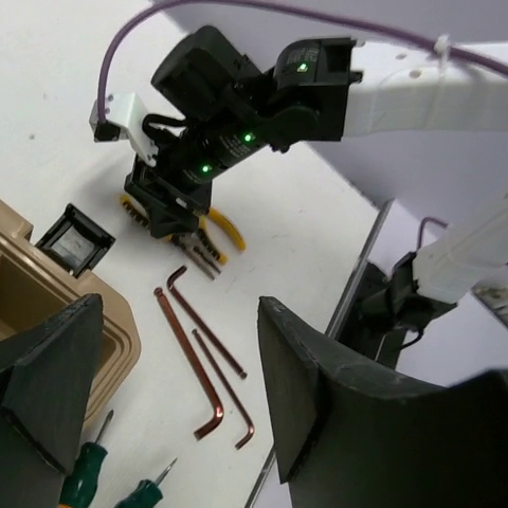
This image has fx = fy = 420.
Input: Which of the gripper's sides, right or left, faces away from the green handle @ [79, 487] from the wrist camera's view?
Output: Right.
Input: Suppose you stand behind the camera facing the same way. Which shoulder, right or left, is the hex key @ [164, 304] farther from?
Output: Right.
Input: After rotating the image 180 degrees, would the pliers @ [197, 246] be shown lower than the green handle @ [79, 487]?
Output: Yes.
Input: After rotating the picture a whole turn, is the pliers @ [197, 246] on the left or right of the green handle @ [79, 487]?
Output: Right.
